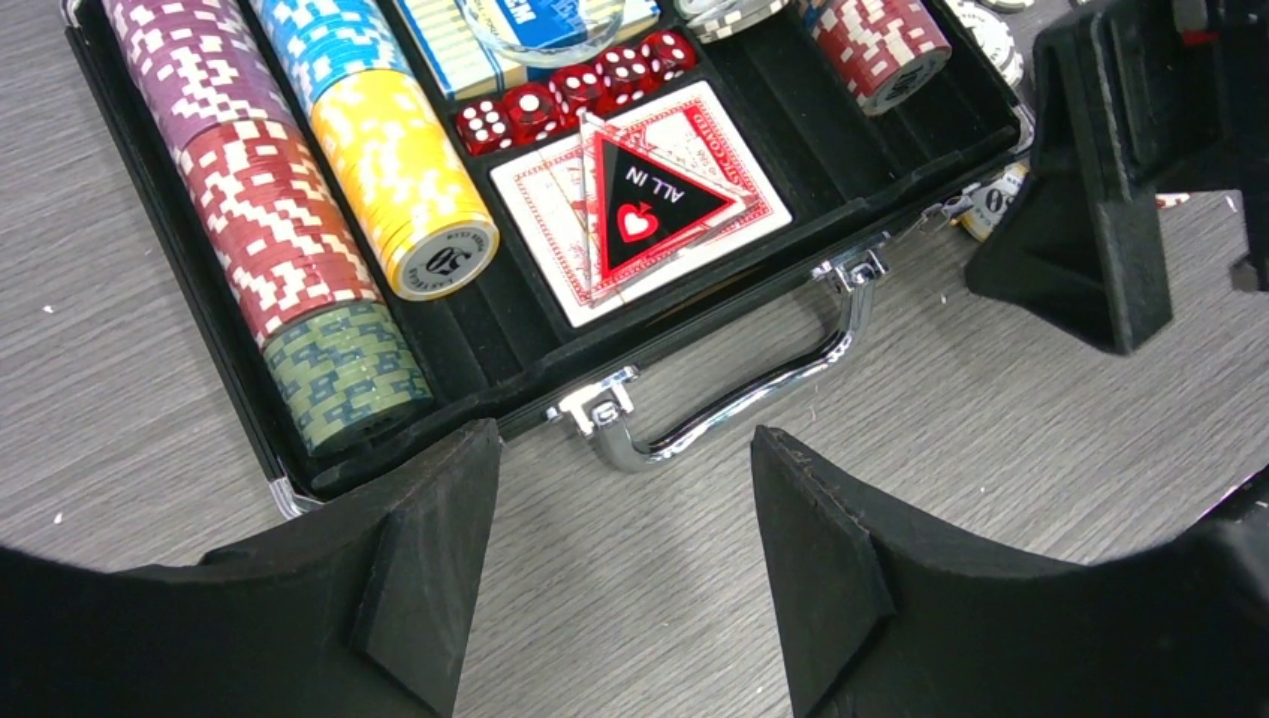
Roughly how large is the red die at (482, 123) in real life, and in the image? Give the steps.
Physical span ~ 1.9 cm
Edge pixels: (476, 102), (490, 151)
Apparent span = sqrt((490 - 476)**2 + (151 - 102)**2) = 51 px
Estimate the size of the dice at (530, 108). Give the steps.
Physical span ~ 2.1 cm
Edge pixels: (524, 84), (540, 140)
Apparent span = sqrt((540 - 524)**2 + (140 - 84)**2) = 58 px
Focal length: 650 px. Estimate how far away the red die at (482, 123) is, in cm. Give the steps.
Distance from the camera = focal length * physical span / apparent span = 650 * 1.9 / 51 = 24.2 cm
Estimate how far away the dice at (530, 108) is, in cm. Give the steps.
Distance from the camera = focal length * physical span / apparent span = 650 * 2.1 / 58 = 23.5 cm
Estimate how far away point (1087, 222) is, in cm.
20.2
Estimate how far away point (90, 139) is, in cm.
24.0
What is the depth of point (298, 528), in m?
0.084
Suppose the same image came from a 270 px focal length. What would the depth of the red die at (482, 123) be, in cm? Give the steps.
Distance from the camera = focal length * physical span / apparent span = 270 * 1.9 / 51 = 10.1 cm
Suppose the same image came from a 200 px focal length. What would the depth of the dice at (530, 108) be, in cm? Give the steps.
Distance from the camera = focal length * physical span / apparent span = 200 * 2.1 / 58 = 7.2 cm
